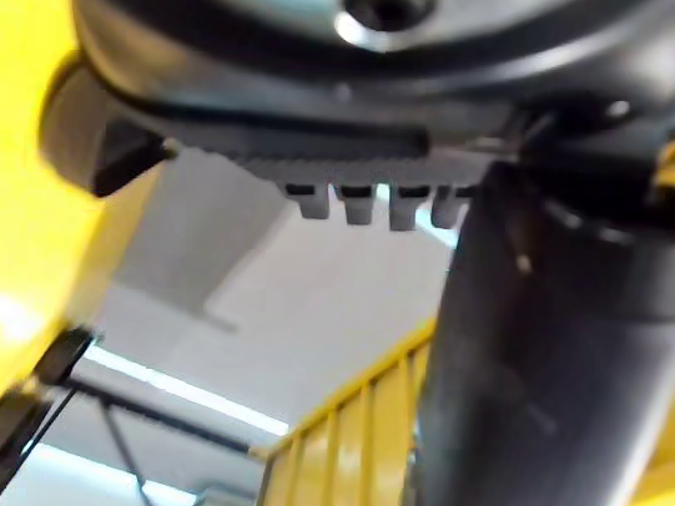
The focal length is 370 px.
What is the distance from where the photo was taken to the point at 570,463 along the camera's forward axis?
4.9 centimetres

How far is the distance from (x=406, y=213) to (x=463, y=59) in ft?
0.242

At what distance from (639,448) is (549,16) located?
2.30 inches

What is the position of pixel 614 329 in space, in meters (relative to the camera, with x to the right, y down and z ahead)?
(0.034, 0.010, 0.044)

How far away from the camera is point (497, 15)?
4.8 centimetres

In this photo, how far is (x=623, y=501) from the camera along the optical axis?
50mm

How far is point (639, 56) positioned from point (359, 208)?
81 mm

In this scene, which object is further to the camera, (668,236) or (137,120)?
(137,120)

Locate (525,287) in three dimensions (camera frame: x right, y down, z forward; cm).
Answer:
(2.5, 0.5, 4.9)

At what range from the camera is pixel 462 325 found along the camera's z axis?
5.8 centimetres

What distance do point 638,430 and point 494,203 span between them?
0.037 meters

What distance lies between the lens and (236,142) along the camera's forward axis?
6.7 centimetres

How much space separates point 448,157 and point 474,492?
0.055 m

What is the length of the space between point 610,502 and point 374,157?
0.063 meters

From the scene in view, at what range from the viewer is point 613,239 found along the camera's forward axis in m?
0.043

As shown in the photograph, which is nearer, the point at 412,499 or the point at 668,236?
the point at 668,236

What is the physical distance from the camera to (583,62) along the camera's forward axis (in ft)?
0.160

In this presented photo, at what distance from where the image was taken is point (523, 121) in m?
0.054

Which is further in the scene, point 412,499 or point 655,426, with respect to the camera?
point 412,499

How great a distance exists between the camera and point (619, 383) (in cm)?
4.5

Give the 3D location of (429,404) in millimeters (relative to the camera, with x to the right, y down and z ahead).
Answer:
(17, 28, 66)
